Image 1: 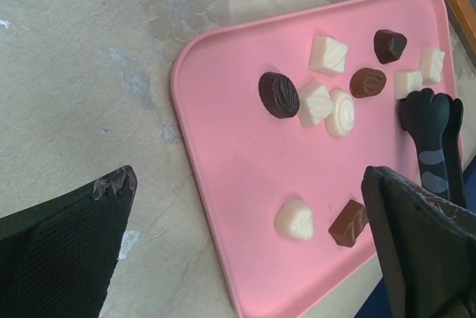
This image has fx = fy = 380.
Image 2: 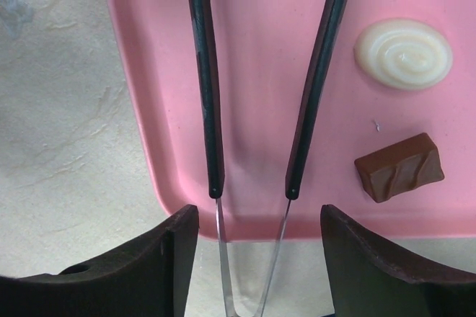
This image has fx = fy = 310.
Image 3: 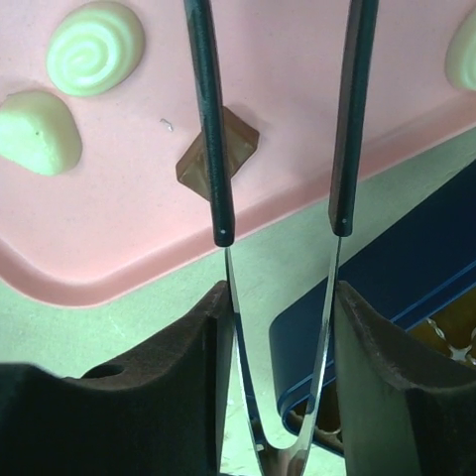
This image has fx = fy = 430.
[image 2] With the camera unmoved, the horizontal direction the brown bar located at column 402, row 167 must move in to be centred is left.
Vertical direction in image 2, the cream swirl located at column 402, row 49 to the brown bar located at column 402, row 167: down.
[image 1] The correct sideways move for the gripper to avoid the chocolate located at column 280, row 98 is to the left.
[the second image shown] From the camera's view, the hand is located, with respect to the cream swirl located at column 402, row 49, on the left.
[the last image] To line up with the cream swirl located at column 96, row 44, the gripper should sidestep left.
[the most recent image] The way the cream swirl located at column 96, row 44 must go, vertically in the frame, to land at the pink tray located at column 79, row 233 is down.
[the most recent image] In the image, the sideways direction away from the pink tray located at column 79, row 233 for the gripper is right.
